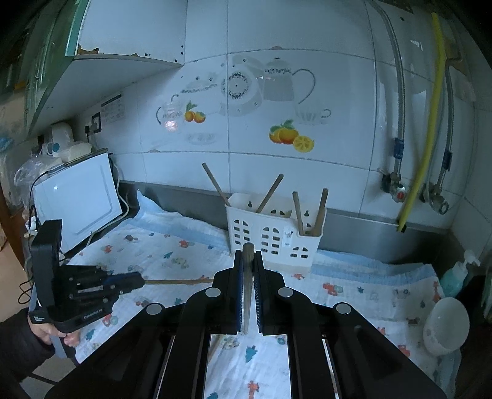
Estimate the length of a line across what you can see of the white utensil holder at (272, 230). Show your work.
Real size ~ 18.6 cm
Edge pixels: (227, 224), (319, 239)
Size in pixels = sqrt((319 - 227)**2 + (239 - 224)**2) = 93 px
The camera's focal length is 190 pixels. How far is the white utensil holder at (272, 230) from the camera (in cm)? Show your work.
Distance from the camera = focal length * real size / size in pixels = 190 * 18.6 / 93 = 38.0 cm
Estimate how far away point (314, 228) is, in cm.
37.5
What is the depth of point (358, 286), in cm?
33.4
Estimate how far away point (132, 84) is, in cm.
43.6
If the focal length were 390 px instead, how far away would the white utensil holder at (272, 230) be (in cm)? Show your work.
Distance from the camera = focal length * real size / size in pixels = 390 * 18.6 / 93 = 78.0 cm
